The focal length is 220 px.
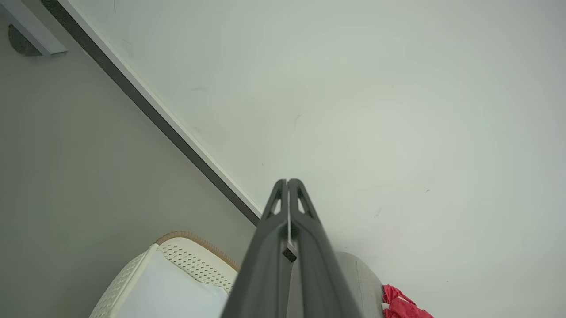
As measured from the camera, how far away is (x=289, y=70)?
1.722ft

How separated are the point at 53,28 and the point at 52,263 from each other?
0.559m

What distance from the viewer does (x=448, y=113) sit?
53.3 cm

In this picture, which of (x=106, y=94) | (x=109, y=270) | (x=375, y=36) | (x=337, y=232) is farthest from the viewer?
(x=337, y=232)

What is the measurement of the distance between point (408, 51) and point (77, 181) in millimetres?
758

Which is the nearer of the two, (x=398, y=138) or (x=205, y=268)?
(x=205, y=268)

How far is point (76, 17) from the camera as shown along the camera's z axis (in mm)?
492

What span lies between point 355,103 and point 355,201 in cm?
33.4

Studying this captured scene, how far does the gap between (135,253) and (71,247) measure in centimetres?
11.5

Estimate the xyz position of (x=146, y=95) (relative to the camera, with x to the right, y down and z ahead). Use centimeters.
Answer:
(-38.5, -20.3, 59.0)

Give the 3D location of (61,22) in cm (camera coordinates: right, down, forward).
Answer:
(-56.5, -36.9, 50.3)

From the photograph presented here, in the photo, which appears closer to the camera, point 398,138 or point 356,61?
point 356,61

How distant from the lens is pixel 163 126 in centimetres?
64.4

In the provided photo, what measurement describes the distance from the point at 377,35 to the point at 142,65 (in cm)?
58.8

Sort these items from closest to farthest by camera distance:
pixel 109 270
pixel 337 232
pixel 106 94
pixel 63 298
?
1. pixel 63 298
2. pixel 109 270
3. pixel 106 94
4. pixel 337 232

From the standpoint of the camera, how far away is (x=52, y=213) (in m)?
0.370

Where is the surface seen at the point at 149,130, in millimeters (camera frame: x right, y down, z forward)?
(-394, -109, 622)

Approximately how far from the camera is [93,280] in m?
0.381

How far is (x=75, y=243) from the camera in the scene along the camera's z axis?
1.249 feet

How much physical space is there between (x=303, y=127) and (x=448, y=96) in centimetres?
36.2

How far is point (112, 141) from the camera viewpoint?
1.701 ft

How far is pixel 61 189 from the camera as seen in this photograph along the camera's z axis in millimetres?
394

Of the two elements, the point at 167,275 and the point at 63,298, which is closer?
the point at 63,298
